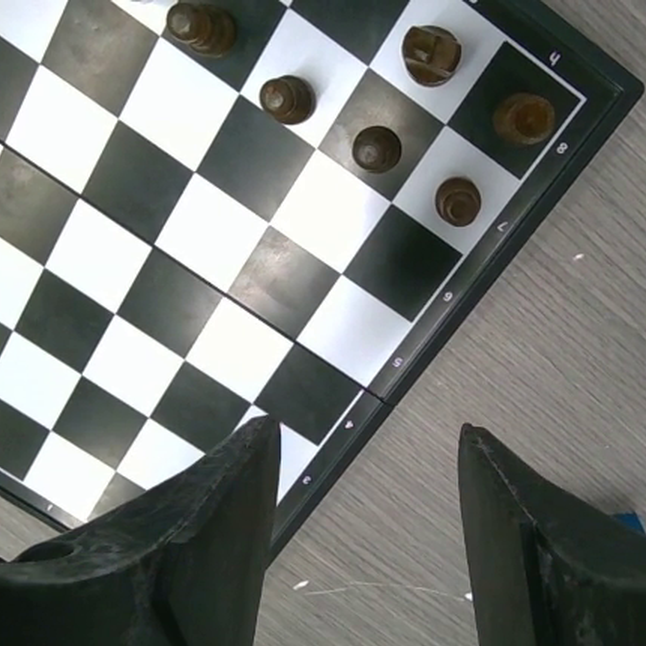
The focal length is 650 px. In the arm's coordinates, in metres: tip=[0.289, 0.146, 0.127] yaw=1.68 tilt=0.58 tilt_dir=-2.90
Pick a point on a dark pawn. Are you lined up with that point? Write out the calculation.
Dark pawn: pixel (376, 146)
Where the gripper would land: (392, 325)
Gap right in the picture ~ -0.005 m
Gap up in the picture ~ 0.064 m
Picture right, in the arm's axes = (cos(yaw), sin(yaw)) = (cos(1.68), sin(1.68)) = (-0.109, 0.994)
Picture up, in the arm's axes = (-sin(yaw), cos(yaw)) = (-0.994, -0.109)
Move = gap right * picture right + gap up * picture up = -0.005 * (-0.109, 0.994) + 0.064 * (-0.994, -0.109) = (-0.063, -0.012) m
Target = tip + move = (0.289, 0.146) + (-0.063, -0.012) = (0.226, 0.134) m
Length of the move = sqrt((-0.063)**2 + (-0.012)**2) = 0.064 m
Lined up (within 0.02 m)? 0.064 >= 0.02, so no
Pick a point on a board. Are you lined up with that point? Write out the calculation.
Board: pixel (84, 266)
Where the gripper would land: (392, 325)
Gap right in the picture ~ -0.117 m
Gap up in the picture ~ 0.021 m
Picture right, in the arm's axes = (cos(yaw), sin(yaw)) = (cos(1.68), sin(1.68)) = (-0.109, 0.994)
Picture up, in the arm's axes = (-sin(yaw), cos(yaw)) = (-0.994, -0.109)
Move = gap right * picture right + gap up * picture up = -0.117 * (-0.109, 0.994) + 0.021 * (-0.994, -0.109) = (-0.008, -0.119) m
Target = tip + move = (0.289, 0.146) + (-0.008, -0.119) = (0.281, 0.027) m
Length of the move = sqrt((-0.008)**2 + (-0.119)**2) = 0.119 m
Lined up (within 0.02 m)? 0.119 >= 0.02, so no
